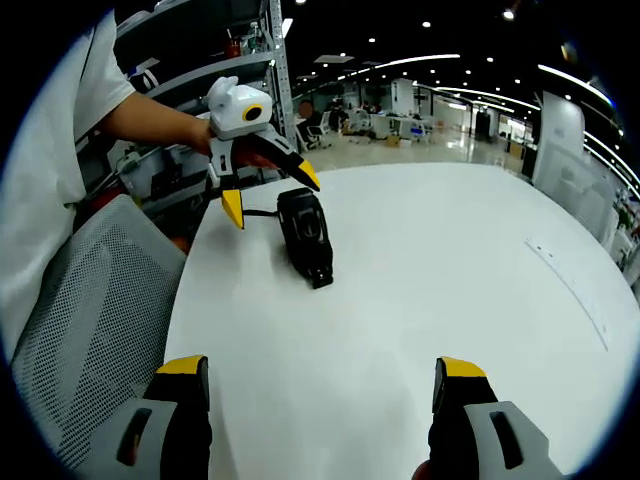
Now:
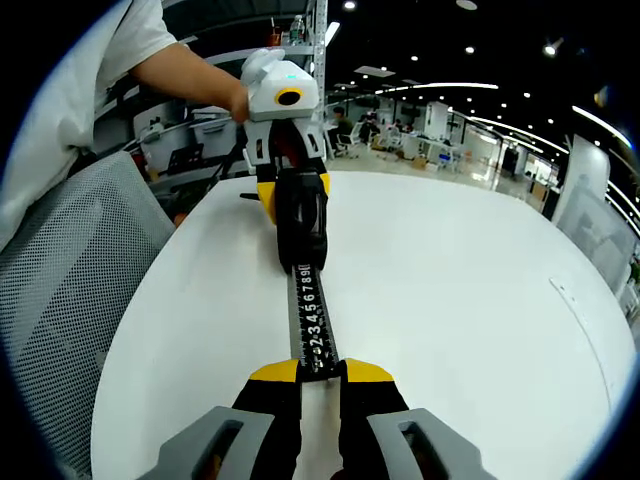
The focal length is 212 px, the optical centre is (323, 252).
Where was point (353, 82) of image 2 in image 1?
[314, 72]
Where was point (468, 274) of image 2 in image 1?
[453, 249]
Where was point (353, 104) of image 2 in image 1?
[317, 94]
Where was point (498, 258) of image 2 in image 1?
[479, 229]
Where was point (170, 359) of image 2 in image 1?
[225, 372]
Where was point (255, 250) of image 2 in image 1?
[268, 262]
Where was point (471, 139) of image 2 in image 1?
[440, 109]
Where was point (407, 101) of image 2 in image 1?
[371, 82]
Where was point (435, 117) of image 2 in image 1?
[401, 93]
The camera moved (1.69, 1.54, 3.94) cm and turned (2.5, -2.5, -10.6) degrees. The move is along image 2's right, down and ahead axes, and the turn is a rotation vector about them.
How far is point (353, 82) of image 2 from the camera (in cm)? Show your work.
Match in image 1: (314, 72)
Lens distortion: too large to triangulate
Depth by eye: about 421.8 cm
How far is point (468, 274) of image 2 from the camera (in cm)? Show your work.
Match in image 1: (453, 249)
Lens distortion: too large to triangulate
Depth by eye: about 20.8 cm
